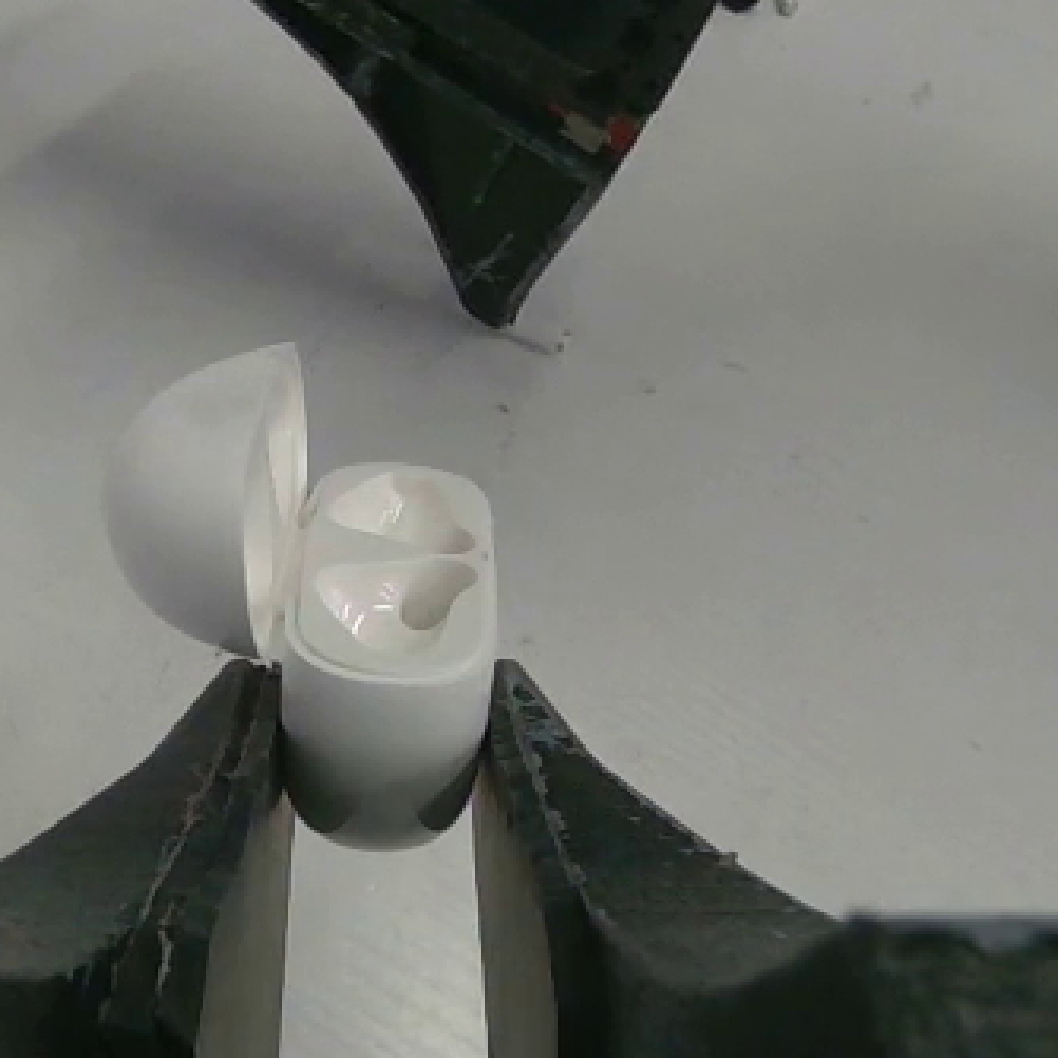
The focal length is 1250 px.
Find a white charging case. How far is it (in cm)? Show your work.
Position in the image: (353, 584)
Edges: (188, 377), (473, 766)
Size in pixels = sqrt((473 - 188)^2 + (766 - 377)^2) = 482 px
Real size ≈ 4.7 cm
Depth = focal length * real size / size in pixels = 1250 * 4.7 / 482 = 12.2 cm
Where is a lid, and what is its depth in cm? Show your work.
Position in the image: (210, 464)
Edges: (174, 626), (235, 360)
Size in pixels = sqrt((235 - 174)^2 + (626 - 360)^2) = 273 px
Real size ≈ 2.7 cm
Depth = focal length * real size / size in pixels = 1250 * 2.7 / 273 = 12.4 cm
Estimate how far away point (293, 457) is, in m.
0.13
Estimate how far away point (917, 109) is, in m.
0.44
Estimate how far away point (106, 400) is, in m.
0.32
